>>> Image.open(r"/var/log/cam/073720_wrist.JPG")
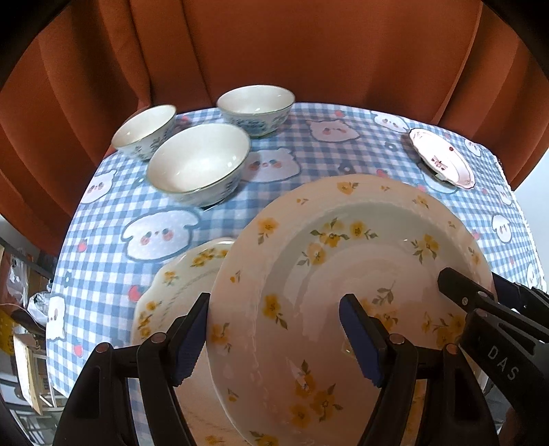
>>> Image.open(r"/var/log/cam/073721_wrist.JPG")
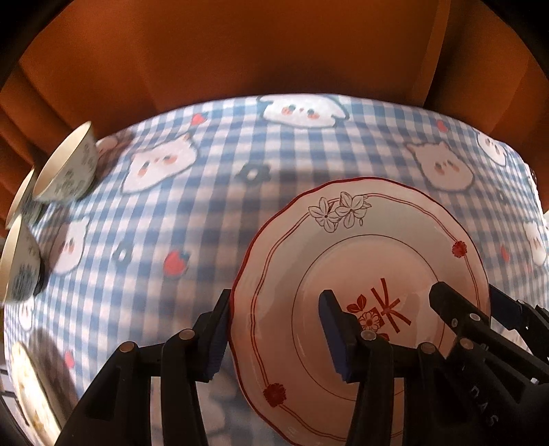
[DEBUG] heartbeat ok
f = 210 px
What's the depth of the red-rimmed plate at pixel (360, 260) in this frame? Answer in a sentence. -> The depth of the red-rimmed plate at pixel (360, 260) is 131 mm.
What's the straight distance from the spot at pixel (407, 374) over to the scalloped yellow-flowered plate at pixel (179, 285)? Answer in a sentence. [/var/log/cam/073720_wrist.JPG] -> The Euclidean distance from the spot at pixel (407, 374) to the scalloped yellow-flowered plate at pixel (179, 285) measures 200 mm.
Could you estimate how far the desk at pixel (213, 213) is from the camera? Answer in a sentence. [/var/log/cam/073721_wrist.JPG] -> From the lens, the desk at pixel (213, 213) is about 167 mm away.
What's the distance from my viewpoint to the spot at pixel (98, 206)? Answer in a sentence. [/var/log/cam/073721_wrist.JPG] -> Looking through the camera, the spot at pixel (98, 206) is about 186 mm away.
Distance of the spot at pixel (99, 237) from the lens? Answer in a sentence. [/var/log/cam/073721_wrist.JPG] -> The distance between the lens and the spot at pixel (99, 237) is 167 mm.
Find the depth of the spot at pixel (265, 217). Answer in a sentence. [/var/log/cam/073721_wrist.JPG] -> The depth at the spot at pixel (265, 217) is 162 mm.
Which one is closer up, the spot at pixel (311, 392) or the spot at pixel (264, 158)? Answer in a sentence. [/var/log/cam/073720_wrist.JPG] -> Of the spot at pixel (311, 392) and the spot at pixel (264, 158), the one in front from the camera's view is the spot at pixel (311, 392).
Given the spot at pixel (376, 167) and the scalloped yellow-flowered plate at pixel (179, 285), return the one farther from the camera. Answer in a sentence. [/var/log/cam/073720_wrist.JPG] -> When the spot at pixel (376, 167) and the scalloped yellow-flowered plate at pixel (179, 285) are compared by camera distance, the farther is the spot at pixel (376, 167).
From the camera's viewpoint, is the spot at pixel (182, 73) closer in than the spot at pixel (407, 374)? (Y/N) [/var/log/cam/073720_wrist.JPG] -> N.
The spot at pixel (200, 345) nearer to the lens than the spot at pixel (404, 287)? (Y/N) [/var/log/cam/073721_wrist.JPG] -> Y.
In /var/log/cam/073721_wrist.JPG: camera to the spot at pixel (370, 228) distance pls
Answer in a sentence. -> Seen from the camera, the spot at pixel (370, 228) lies at a depth of 130 mm.
